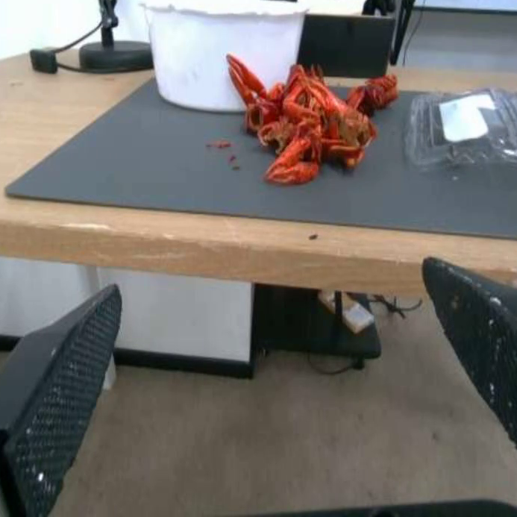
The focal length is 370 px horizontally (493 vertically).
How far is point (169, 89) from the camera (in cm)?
46.1
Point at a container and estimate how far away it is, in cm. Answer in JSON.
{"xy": [193, 34], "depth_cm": 40.9}
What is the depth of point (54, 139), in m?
0.377
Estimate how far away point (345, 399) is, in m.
1.125
